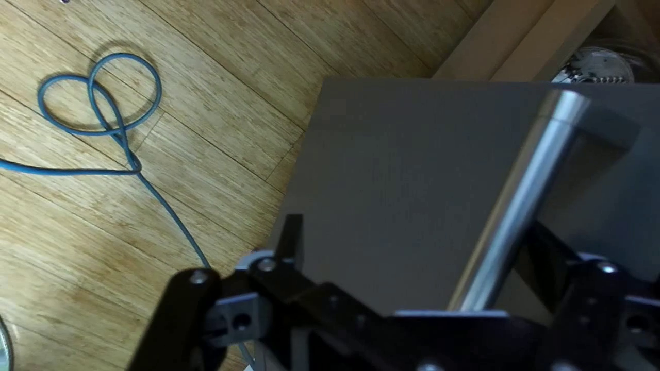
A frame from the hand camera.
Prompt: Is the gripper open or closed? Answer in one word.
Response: Open

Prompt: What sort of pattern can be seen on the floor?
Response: The floor has light wooden planks with fine streaks of grain running along them.

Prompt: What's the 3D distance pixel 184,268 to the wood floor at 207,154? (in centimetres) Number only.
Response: 26.4

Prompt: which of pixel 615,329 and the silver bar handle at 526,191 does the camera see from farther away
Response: silver bar handle at 526,191

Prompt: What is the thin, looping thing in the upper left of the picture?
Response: It is a blue cord or cable.

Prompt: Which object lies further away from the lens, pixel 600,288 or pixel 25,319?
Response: pixel 25,319

